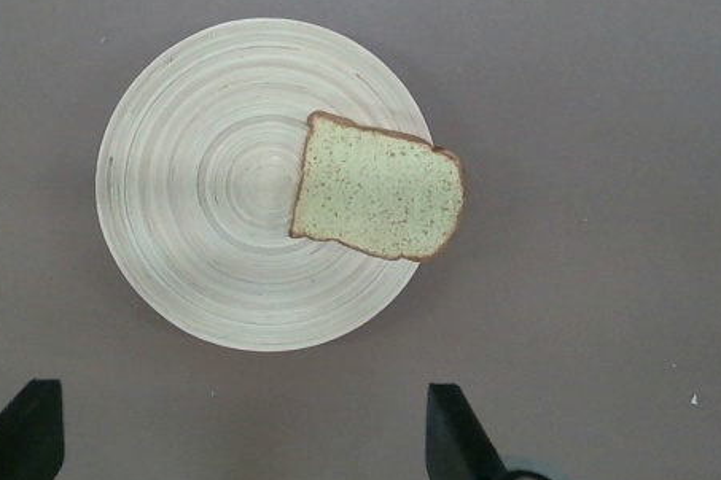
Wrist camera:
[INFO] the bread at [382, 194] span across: 14 cm
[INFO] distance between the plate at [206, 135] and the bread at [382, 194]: 16 cm
